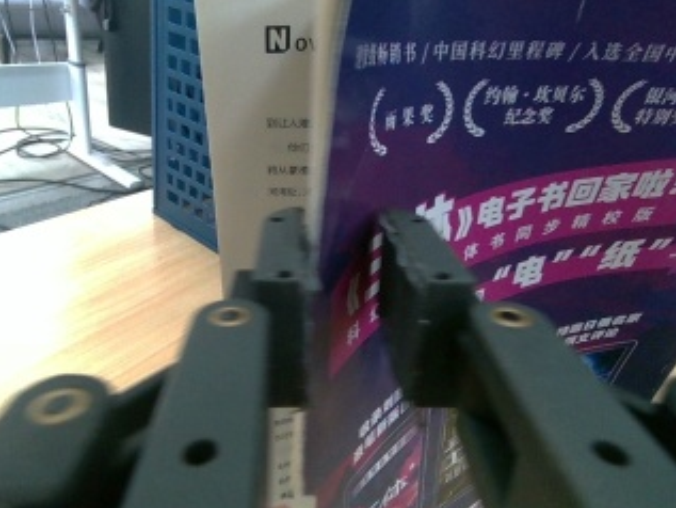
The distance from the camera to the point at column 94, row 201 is 159 cm.
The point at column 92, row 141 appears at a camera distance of 198 cm.
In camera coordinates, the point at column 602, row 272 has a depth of 18 cm.
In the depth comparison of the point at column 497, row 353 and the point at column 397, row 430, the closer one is the point at column 497, row 353.
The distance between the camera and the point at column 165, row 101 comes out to 40 cm.
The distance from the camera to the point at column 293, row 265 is 8 cm.
